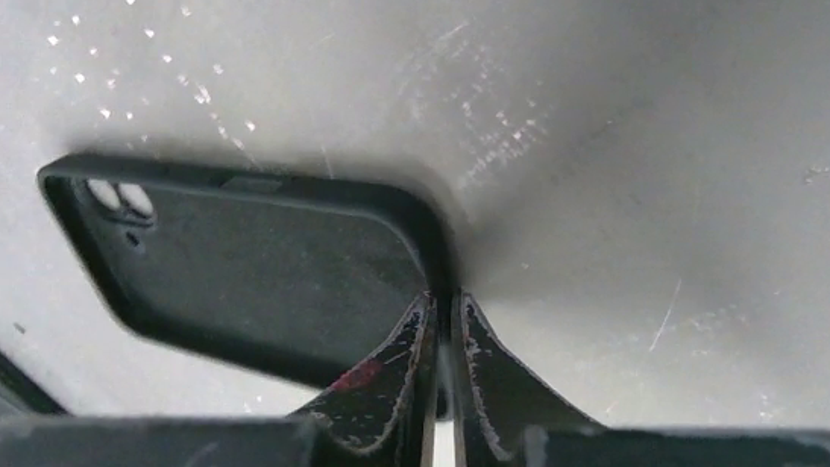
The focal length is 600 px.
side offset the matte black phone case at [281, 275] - 5.1 centimeters left
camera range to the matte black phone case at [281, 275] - 18.0 centimeters
